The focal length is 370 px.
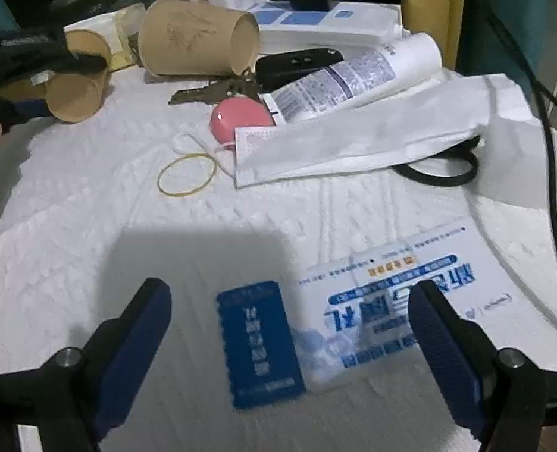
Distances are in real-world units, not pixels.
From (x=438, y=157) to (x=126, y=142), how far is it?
0.218 metres

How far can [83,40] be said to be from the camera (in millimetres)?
292

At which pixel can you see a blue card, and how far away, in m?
[262, 348], 0.145 m

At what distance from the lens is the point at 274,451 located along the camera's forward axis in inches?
4.67

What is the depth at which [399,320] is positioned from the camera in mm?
141

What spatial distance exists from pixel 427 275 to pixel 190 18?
25.1 cm

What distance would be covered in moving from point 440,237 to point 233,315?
0.101 meters

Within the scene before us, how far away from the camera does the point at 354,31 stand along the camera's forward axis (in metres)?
0.252

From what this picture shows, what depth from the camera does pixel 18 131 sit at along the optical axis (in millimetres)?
317

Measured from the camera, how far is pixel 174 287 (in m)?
0.172

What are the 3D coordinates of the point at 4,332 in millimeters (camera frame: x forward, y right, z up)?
(167, -163, -69)

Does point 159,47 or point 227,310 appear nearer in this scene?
point 227,310

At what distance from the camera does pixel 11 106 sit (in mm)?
266

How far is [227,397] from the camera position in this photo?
13.5 centimetres

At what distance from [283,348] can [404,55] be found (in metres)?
0.194

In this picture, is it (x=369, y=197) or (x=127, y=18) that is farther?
(x=127, y=18)

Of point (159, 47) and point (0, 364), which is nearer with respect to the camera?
point (0, 364)

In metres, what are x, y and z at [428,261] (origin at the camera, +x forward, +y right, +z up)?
(0.154, 0.067, -0.017)
